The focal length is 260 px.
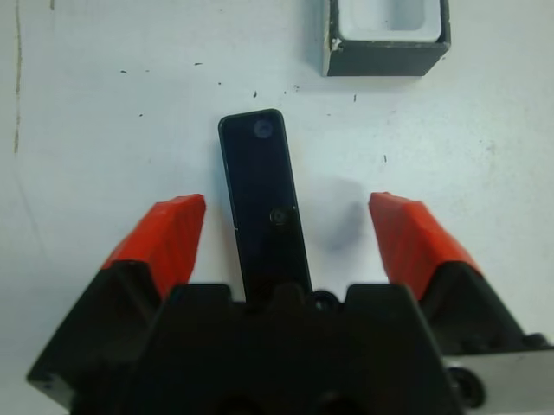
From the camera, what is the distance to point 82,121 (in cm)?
12.0

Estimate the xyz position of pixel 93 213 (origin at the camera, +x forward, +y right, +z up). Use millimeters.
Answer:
(120, -90, 5)

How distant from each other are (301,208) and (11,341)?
0.154m

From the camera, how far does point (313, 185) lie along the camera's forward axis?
0.120m

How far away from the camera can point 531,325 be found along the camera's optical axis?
12.0cm

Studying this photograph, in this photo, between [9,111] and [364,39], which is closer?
[364,39]

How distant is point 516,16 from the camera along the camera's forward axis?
12.1 centimetres

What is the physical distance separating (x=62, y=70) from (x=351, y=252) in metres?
0.163

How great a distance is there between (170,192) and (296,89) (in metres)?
0.076

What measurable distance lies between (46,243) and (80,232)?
0.018 meters

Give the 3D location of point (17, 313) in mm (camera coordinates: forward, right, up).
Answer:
(120, -128, -43)

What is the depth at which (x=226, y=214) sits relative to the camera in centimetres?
12.0

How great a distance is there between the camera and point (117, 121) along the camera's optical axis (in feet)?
0.395

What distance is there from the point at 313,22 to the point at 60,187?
143 mm

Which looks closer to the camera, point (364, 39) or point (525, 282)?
point (364, 39)

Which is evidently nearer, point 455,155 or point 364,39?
point 364,39

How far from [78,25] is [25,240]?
10.7cm

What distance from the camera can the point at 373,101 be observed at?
4.75 inches

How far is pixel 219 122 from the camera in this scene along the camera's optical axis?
0.357 feet

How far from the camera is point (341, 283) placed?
12.0 centimetres

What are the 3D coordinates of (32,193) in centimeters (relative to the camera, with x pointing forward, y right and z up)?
(12.0, -12.0, 1.5)
